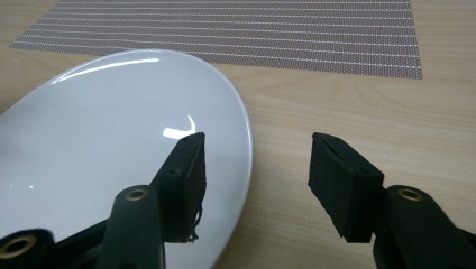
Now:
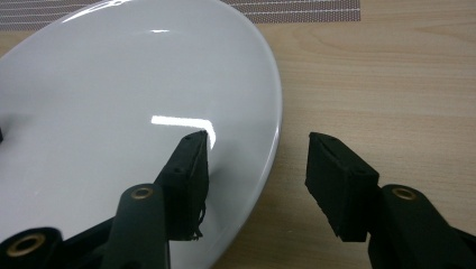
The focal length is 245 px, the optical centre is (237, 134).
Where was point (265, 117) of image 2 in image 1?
hidden
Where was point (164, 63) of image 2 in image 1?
[230, 107]
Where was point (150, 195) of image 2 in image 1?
on the gripper
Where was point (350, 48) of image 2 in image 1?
[415, 107]
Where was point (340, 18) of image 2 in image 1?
[401, 74]
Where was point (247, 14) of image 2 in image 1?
[304, 60]
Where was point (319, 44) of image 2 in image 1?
[381, 99]
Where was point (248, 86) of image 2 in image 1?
hidden
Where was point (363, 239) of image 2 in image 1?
on the gripper
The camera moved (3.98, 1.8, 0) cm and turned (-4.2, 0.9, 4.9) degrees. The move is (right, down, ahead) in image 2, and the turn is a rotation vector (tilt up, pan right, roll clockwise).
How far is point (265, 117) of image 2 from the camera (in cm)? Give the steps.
Same point in image 1: hidden, so can't triangulate
Depth ≈ 9.7 cm
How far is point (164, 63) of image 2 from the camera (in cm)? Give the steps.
Same point in image 1: (230, 107)
Lens distortion: small
Without the rotation = (230, 107) rotated by (4.2, -0.9, -4.9) degrees = (223, 90)
Parallax in x = 223 − 164 = 59 px
Pixels from centre = 223 − 237 = -14 px
Depth = (focal length × move right − pixels from centre × move ahead) ÷ parallax = (245 × 3.98 − (-14) × 0) ÷ 59 = (975.1 − 0) ÷ 59 = 975.1 ÷ 59 = 16.5 cm
